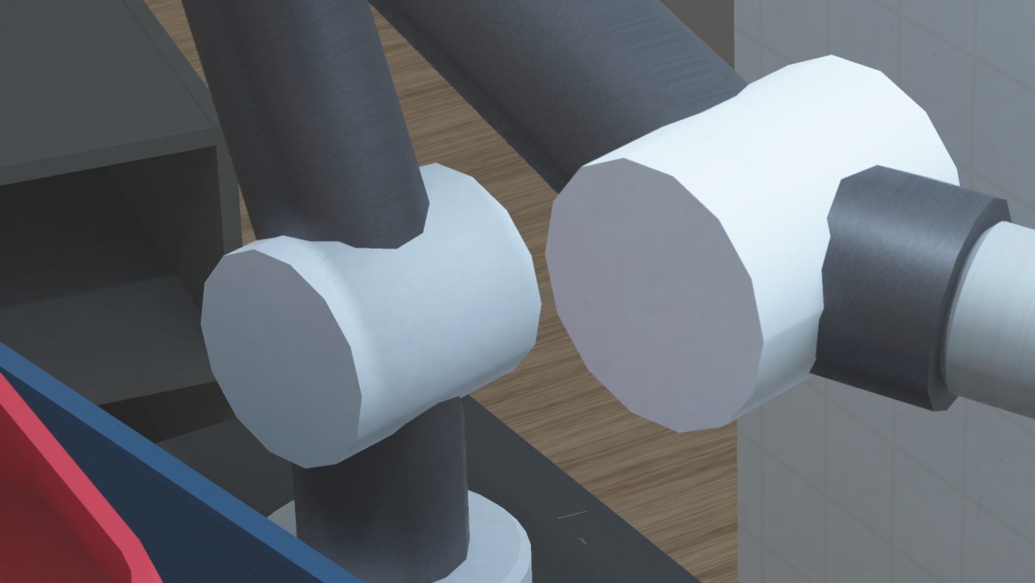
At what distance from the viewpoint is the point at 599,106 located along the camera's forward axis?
123.1 centimetres

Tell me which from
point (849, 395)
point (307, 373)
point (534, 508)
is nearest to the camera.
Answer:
point (307, 373)

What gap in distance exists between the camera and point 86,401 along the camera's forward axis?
55.12 inches

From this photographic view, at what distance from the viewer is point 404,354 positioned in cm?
147.2

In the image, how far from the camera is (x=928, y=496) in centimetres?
177.0

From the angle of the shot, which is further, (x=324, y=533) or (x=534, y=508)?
(x=534, y=508)

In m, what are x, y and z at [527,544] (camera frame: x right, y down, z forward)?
(0.004, 0.100, 1.569)

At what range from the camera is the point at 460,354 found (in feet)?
4.904

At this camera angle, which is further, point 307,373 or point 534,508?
point 534,508

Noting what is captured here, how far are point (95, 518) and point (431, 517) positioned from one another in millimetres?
363

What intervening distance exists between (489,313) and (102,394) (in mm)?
726

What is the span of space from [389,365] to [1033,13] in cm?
31.8

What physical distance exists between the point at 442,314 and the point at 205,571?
0.176m

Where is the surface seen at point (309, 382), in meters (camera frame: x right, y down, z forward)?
(-0.077, 0.034, 1.479)

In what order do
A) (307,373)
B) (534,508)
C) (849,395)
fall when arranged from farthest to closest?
(849,395) > (534,508) > (307,373)

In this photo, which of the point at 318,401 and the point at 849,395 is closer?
the point at 318,401

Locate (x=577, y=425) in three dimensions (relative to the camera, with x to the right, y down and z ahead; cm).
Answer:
(5.0, 11.1, 330.6)

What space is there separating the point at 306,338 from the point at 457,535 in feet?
0.394

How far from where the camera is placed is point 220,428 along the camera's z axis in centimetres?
172.4

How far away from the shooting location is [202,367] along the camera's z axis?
7.236 ft

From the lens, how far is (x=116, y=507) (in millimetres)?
1388

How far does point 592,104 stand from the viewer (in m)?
1.233

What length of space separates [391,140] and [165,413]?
3.096ft
